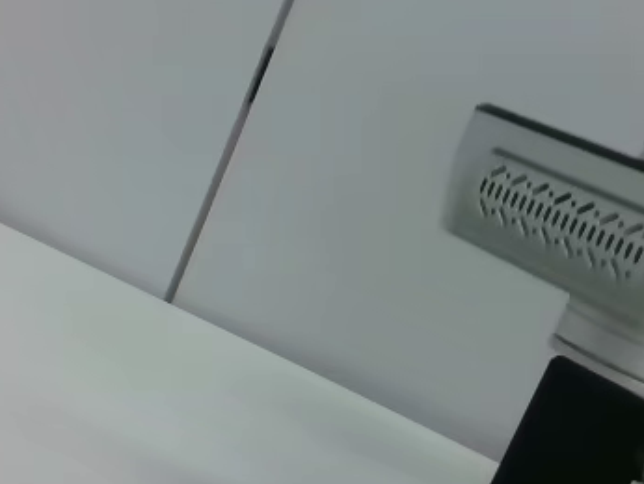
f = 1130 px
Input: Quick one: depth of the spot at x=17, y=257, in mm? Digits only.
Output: 803
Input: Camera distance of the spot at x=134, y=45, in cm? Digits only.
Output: 82.2
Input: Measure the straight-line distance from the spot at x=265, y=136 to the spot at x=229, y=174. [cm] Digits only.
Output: 3.9
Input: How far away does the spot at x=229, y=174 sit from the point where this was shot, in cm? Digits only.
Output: 82.9
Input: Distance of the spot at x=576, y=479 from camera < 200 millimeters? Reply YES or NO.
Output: NO
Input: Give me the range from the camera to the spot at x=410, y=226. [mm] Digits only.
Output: 815
